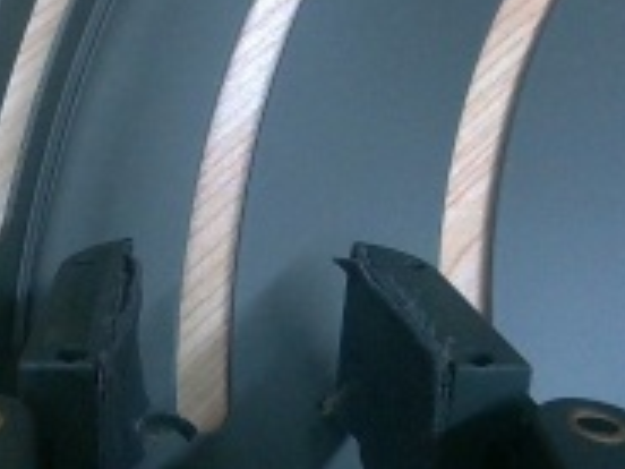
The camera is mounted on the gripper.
Estimate depth: the point at (x=49, y=127). (Unit: metres)
Answer: 0.101 m.
Tell me how far into the scene the point at (x=130, y=22) sits, measured from the camera. (Unit: metres)
Answer: 0.113 m.
need distance the point at (x=49, y=127) to the point at (x=130, y=22)
(Unit: metres)
Answer: 0.023 m.
depth from camera for the point at (x=232, y=79)
(Unit: metres)
Answer: 0.114 m.
Distance, the point at (x=232, y=79) to the point at (x=623, y=8) (metres)?
Answer: 0.063 m.
When you look at this picture and think about how far things are from the camera, which would you say is nearer, the point at (x=623, y=8) or the point at (x=259, y=178)?
Answer: The point at (x=259, y=178).
